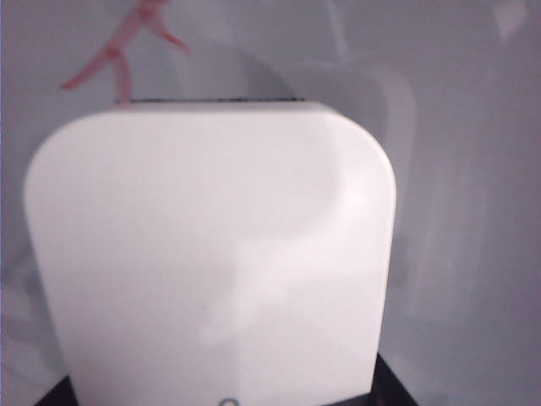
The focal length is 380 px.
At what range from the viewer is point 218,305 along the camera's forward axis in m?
0.07

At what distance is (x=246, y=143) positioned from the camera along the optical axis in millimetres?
65

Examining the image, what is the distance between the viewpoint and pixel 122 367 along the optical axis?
0.240 ft

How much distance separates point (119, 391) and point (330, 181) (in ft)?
0.18

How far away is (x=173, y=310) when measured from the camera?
0.07m

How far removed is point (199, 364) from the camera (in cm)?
7.4

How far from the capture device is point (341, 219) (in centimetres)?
6.9

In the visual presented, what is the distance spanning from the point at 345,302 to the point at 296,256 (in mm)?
14

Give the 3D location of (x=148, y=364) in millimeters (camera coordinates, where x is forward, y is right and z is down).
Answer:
(73, -24, 31)

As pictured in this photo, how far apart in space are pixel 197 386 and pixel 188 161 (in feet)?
0.14

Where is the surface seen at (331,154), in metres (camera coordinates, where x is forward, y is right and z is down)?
(0.067, 0.010, -0.008)

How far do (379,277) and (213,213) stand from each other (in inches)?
1.30

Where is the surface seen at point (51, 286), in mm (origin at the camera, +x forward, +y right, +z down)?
(66, -38, 14)

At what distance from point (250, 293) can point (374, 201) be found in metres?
0.03

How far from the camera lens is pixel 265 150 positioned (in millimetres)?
66

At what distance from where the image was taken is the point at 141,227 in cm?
6.7

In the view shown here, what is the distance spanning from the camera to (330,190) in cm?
6.8
